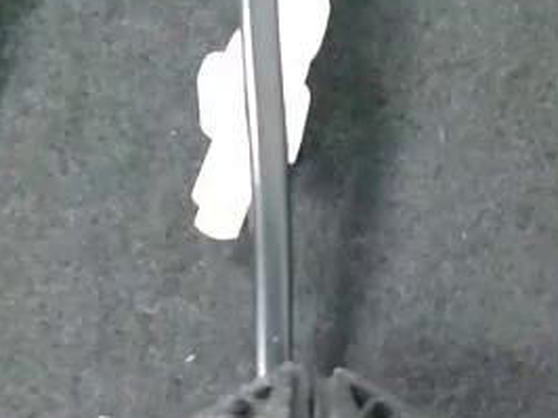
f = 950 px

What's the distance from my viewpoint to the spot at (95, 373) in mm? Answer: 138
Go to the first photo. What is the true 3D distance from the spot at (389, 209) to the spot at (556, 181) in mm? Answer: 24
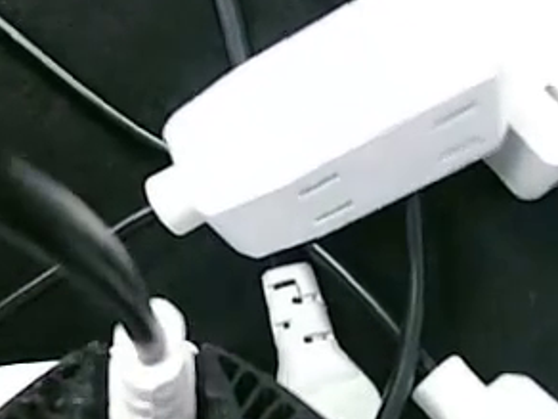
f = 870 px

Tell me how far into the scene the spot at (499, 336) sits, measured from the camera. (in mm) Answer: 158
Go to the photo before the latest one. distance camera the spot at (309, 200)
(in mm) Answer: 137
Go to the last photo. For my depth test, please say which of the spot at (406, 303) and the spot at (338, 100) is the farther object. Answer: spot at (406, 303)
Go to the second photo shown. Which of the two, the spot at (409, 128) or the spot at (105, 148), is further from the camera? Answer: spot at (105, 148)
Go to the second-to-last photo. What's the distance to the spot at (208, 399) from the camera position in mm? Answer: 135
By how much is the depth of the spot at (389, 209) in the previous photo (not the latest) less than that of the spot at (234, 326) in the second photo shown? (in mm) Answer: 21
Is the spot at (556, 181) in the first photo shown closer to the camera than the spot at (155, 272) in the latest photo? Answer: Yes
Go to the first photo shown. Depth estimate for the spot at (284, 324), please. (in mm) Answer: 130
